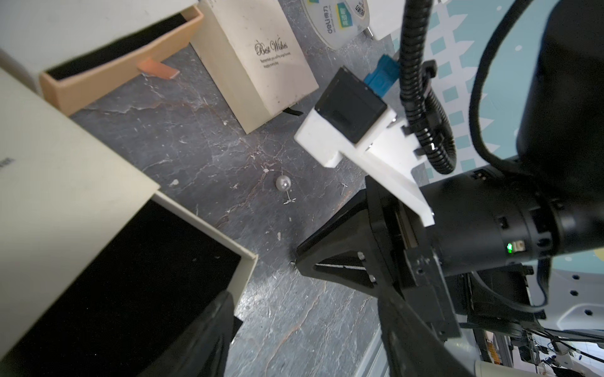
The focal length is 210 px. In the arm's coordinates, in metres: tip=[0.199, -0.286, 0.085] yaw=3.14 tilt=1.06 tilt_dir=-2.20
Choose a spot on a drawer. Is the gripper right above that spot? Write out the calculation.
Drawer: pixel (76, 83)
Going straight down, the gripper lands at: (227, 287)
Error right in the picture ≈ -0.090 m
Error up in the picture ≈ 0.082 m
Picture right, in the arm's axes = (cos(yaw), sin(yaw)) = (cos(3.14), sin(3.14)) = (-1.000, 0.002)
Picture up, in the arm's axes = (-sin(yaw), cos(yaw)) = (-0.002, -1.000)
Move = error right × picture right + error up × picture up = -0.090 × (-1.000, 0.002) + 0.082 × (-0.002, -1.000) = (0.090, -0.082) m
Goal = tip + move = (0.199, -0.286) + (0.090, -0.082) = (0.289, -0.368) m
Distance to move = √(0.090² + (-0.082)²) = 0.122 m
Lined up (within 0.02 m)? 0.122 ≥ 0.02, so no
